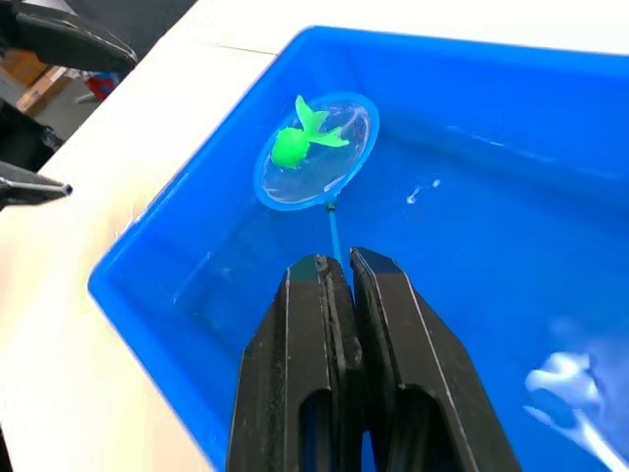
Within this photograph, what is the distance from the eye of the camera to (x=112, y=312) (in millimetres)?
196

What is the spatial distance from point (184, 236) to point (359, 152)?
12.7cm

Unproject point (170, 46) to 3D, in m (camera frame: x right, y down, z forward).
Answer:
(-0.212, -0.269, 0.556)

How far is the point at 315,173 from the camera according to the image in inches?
7.52

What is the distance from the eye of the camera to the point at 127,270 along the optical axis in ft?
0.732

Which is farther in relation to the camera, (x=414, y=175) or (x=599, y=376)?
(x=414, y=175)

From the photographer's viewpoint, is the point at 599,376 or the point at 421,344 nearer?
the point at 421,344

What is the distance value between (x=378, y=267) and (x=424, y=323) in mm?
16

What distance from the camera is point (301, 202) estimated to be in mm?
182

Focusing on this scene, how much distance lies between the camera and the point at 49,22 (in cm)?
20.4

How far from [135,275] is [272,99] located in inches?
5.30

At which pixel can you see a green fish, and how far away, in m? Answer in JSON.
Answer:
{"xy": [300, 140], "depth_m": 0.202}

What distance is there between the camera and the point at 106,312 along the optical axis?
0.198 metres

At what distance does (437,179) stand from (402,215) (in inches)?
1.13

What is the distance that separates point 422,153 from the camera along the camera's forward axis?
22.6 cm

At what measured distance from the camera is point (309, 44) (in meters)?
0.231

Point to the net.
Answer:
[316, 163]

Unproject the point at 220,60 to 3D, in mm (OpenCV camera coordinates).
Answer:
(-113, -202, 452)
